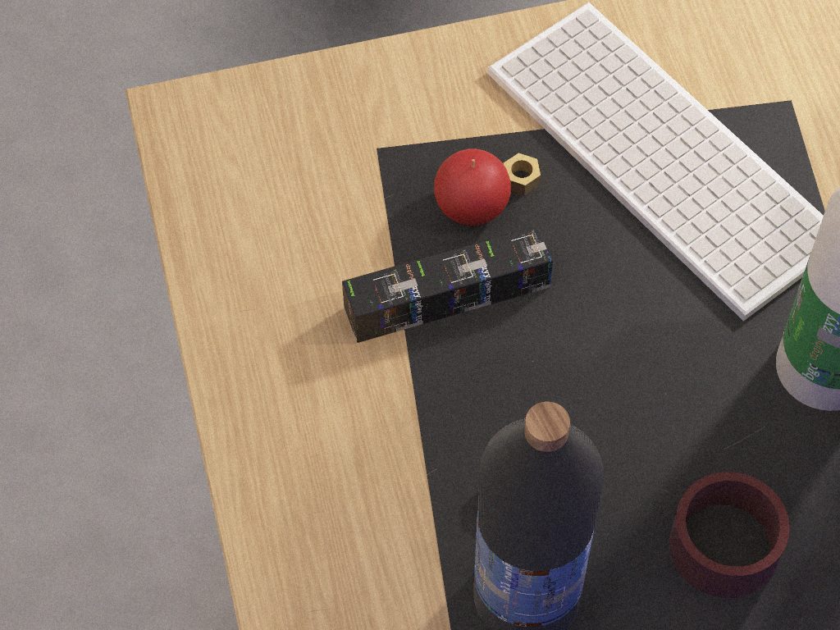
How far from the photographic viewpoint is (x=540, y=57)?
68.29 inches

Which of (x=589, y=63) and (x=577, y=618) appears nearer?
(x=577, y=618)

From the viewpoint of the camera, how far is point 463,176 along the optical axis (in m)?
1.60

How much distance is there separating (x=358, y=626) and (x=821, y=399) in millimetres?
443

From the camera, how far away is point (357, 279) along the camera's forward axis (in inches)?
61.81

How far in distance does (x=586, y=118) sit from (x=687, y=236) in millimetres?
159

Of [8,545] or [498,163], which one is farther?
[8,545]

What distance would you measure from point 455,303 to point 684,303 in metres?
0.21

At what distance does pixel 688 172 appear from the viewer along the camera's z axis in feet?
5.46

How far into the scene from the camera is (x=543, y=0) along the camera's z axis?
104.37 inches

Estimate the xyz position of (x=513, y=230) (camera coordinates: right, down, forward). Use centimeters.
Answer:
(8.7, -7.8, 165.0)

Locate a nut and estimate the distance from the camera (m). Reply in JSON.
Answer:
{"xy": [527, 166], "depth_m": 1.676}

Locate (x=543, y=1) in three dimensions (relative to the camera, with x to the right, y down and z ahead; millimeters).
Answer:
(183, -466, 2650)

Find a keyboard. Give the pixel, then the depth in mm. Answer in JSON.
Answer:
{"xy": [664, 158], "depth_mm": 1669}

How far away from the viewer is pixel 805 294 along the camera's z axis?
145.3cm

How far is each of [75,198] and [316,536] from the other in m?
1.11

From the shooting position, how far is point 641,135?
5.519 feet

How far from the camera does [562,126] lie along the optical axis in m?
1.69

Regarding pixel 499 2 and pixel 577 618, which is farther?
pixel 499 2
